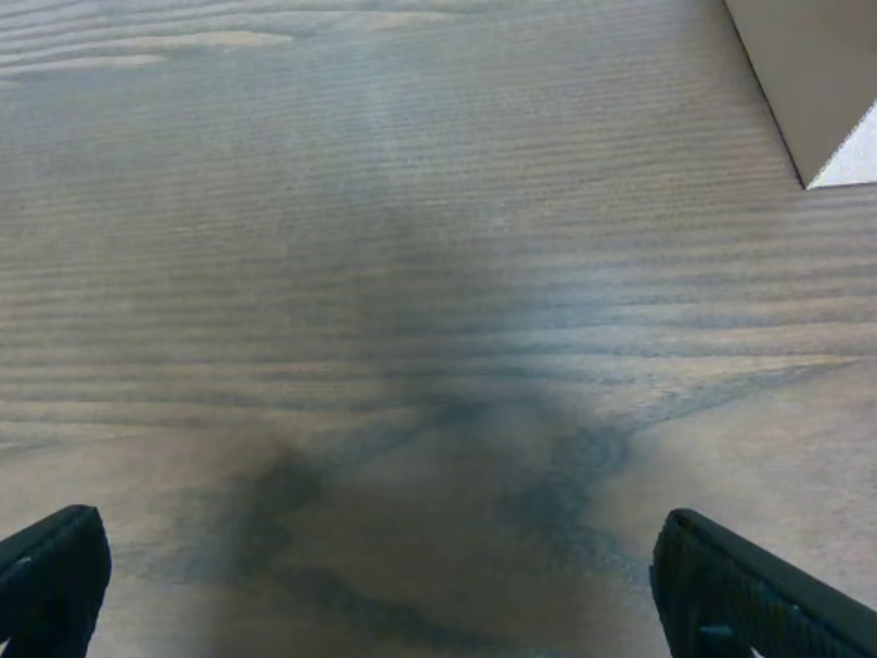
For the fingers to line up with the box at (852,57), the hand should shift fourteen centimetres to the right.
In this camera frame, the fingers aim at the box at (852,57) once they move up.
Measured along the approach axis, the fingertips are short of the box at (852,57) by twelve centimetres.
